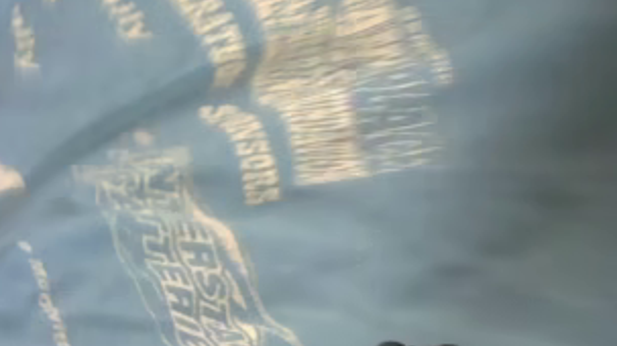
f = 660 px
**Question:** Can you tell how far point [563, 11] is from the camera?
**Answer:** 0.162 m

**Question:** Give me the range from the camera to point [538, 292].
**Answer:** 0.196 m

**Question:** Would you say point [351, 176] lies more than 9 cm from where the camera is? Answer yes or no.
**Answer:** yes

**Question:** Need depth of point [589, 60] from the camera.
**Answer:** 0.164 m

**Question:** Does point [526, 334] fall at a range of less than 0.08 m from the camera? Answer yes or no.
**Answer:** no

